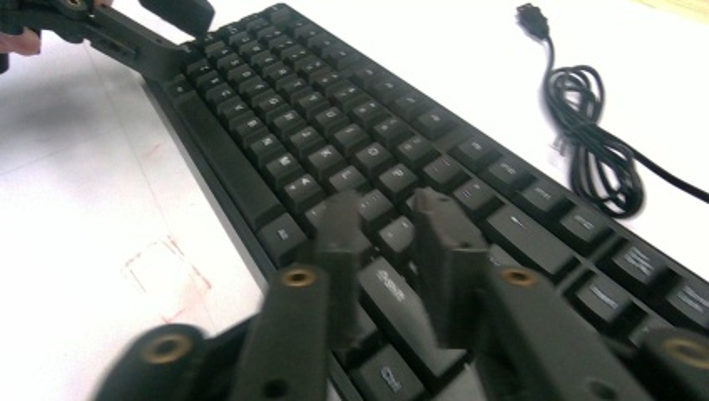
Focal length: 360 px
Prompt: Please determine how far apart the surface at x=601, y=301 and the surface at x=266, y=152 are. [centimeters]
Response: Straight line: 15.6 cm.

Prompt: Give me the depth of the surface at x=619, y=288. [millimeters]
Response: Roughly 128 mm from the viewpoint.

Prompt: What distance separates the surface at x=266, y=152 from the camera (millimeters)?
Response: Looks like 186 mm.

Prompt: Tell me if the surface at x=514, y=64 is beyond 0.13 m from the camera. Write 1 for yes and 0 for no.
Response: 1

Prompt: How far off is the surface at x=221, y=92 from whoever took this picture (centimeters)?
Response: Roughly 22.4 cm.

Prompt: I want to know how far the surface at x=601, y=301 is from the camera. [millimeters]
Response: 125 mm.

